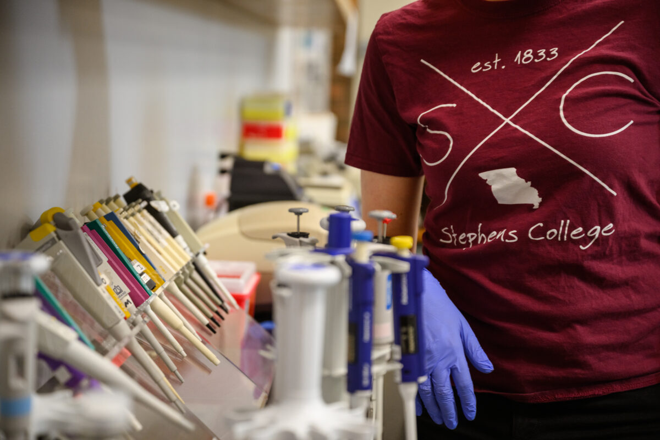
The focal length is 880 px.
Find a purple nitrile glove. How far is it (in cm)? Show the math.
Pixel: (447, 357)
Edge pixels: (428, 270), (454, 427)
Span in the image = sqrt((454 - 428)**2 + (427 - 270)**2) = 159 px
Real span ~ 18.5 cm
Depth = focal length * real span / span in the image = 880 * 18.5 / 159 = 102.4 cm
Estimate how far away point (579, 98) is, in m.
1.084
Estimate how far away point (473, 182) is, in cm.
111.6
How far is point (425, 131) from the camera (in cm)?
117.3
